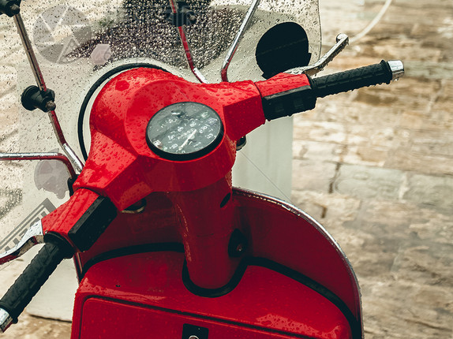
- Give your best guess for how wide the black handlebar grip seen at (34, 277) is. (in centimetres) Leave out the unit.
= 3
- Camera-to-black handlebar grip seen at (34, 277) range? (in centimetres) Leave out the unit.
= 120
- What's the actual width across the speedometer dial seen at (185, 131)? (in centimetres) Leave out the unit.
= 10
